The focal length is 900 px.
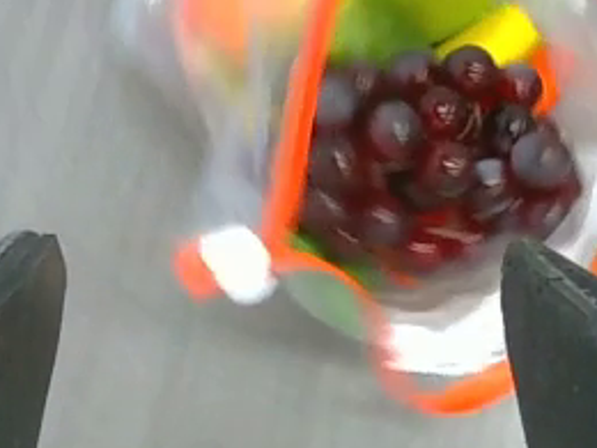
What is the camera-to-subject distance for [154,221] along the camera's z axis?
439mm

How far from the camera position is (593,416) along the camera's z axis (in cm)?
10.7

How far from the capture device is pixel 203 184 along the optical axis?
44.1 cm

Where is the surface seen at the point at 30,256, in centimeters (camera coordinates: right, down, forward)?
(-3.9, 0.5, 13.2)

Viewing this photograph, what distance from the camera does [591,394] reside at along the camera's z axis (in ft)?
0.353

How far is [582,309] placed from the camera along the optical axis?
4.37 inches

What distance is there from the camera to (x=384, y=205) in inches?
11.08

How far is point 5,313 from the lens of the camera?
0.119m

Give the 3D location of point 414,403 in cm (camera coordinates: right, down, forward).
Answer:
(5.1, 7.7, 40.1)

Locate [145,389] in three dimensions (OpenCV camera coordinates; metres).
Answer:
(-0.069, 0.074, 0.418)

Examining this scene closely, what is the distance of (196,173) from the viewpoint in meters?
0.443

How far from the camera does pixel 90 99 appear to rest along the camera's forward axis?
46.1cm
